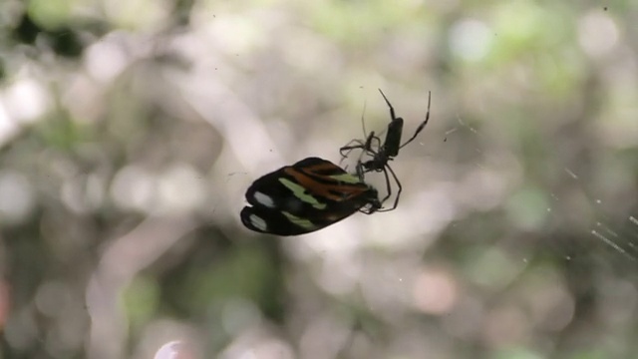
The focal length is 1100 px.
Grasp planning: width of the butterfly located at <306, 198>? No need to be exact. Tell me briefly.
Best guess: 18mm.
How long is the butterfly located at <306, 198>, as best you can tell? No need to be exact. Tell me briefly.
around 34mm
Camera distance of the butterfly located at <306, 198>? No need to be exact. Tell me briefly.
Estimated at 264mm.
